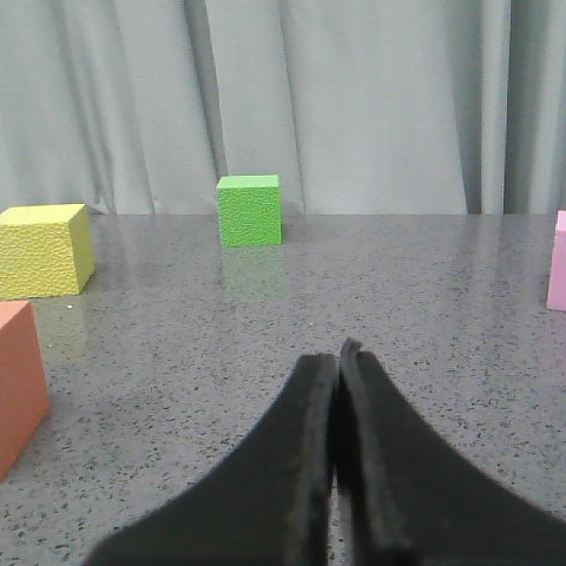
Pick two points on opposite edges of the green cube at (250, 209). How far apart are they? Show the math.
Real size ~ 6.0 cm
Endpoints: (220, 211), (281, 209)
Apparent size = sqrt((281 - 220)**2 + (211 - 209)**2) = 61 px
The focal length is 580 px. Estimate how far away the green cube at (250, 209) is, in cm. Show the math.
Distance = focal length * real size / apparent size = 580 * 6.0 / 61 = 57.0 cm
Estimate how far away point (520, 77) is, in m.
0.679
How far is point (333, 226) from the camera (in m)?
0.650
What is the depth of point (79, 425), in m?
0.294
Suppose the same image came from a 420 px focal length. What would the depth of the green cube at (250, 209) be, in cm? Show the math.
Distance = focal length * real size / apparent size = 420 * 6.0 / 61 = 41.3 cm
